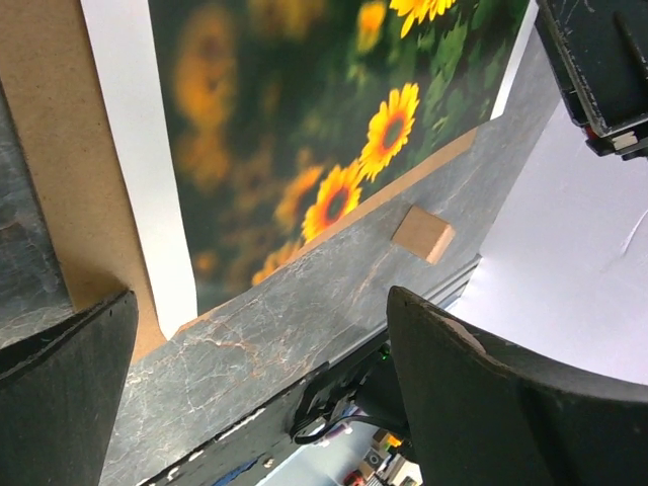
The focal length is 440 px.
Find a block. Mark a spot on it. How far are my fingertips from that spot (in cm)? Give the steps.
Where the fingertips would meet: pixel (259, 299), depth ≈ 14.9 cm
Block: pixel (423, 237), depth ≈ 30.6 cm
Forward = object depth - fingertip depth = 30.6 - 14.9 = 15.7 cm
Right of the fingertips ≈ 11.3 cm
Down from the fingertips ≈ -2.3 cm
Total distance = √(forward² + right² + down²) = √(15.7² + 11.3² + (-2.3)²) = 19.5 cm
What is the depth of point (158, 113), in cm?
12.2
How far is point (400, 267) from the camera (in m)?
0.370
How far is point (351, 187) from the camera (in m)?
0.229
